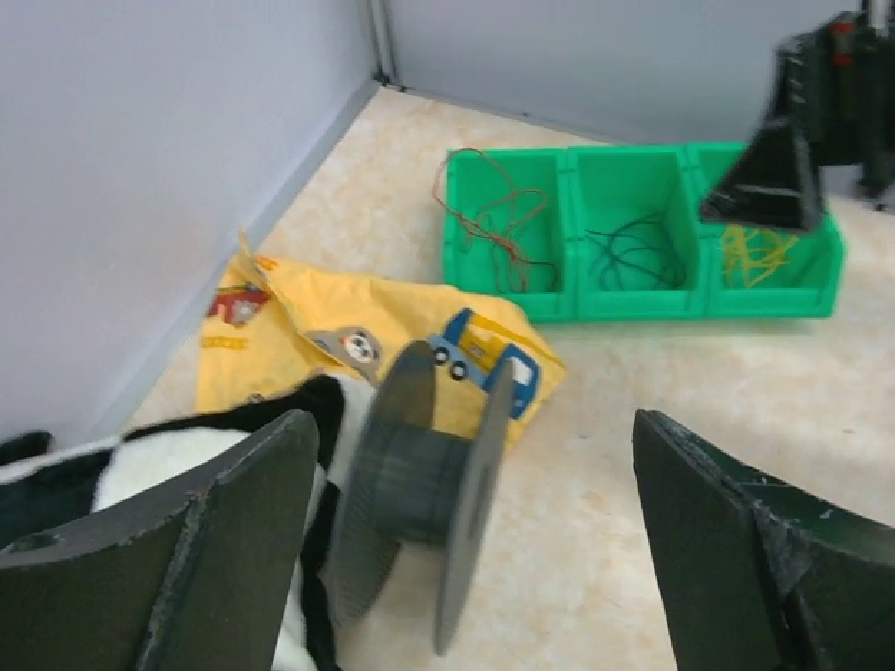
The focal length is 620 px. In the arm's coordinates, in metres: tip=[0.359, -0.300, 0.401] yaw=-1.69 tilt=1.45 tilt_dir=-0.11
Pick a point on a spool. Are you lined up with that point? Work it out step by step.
Spool: at (423, 473)
Going straight down, the gripper lands at: (509, 646)
Error right in the picture ~ -0.051 m
Error up in the picture ~ 0.086 m
Picture right, in the arm's axes = (cos(yaw), sin(yaw)) = (cos(-1.69), sin(-1.69)) = (-0.119, -0.993)
Picture up, in the arm's axes = (-sin(yaw), cos(yaw)) = (0.993, -0.119)
Move = error right * picture right + error up * picture up = -0.051 * (-0.119, -0.993) + 0.086 * (0.993, -0.119) = (0.091, 0.040) m
Target = tip + move = (0.359, -0.300) + (0.091, 0.040) = (0.450, -0.260) m
Length of the move = sqrt(0.091**2 + 0.040**2) = 0.099 m
Lined up (within 0.02 m)? 0.099 >= 0.02, so no
